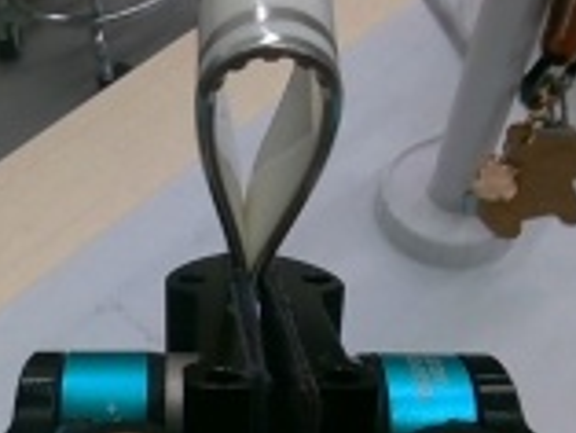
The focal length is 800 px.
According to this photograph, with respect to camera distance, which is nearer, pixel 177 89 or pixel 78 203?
pixel 78 203

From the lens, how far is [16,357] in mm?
304

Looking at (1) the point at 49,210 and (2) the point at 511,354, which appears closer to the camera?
(2) the point at 511,354

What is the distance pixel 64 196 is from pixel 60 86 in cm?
95.1

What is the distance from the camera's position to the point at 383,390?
3.28 inches

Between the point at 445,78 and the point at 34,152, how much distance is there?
7.96 inches

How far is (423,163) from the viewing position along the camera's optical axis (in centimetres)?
34.9

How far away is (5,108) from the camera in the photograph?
1.238 m

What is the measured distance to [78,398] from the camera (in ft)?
0.266

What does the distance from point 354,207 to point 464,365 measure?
265 mm

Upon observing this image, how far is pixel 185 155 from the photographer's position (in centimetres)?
39.2

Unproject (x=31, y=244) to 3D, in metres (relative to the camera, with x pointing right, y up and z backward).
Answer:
(-0.120, -0.013, -0.359)

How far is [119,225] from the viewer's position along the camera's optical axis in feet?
1.124

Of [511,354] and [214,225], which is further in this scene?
[214,225]

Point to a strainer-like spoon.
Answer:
[265, 86]

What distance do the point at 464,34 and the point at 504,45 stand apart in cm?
1.6

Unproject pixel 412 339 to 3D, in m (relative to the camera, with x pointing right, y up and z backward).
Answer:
(0.047, -0.048, -0.314)

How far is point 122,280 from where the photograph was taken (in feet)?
1.071
